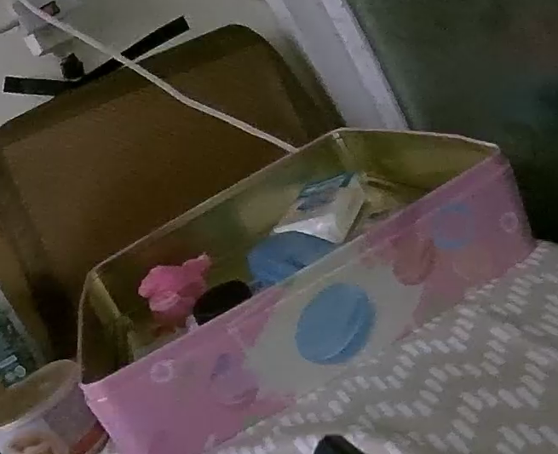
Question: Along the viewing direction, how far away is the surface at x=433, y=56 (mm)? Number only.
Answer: 579

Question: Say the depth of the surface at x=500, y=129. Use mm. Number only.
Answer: 551

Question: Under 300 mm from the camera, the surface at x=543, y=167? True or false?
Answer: False.

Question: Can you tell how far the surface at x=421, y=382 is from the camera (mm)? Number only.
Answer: 301

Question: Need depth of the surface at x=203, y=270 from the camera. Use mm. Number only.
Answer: 511

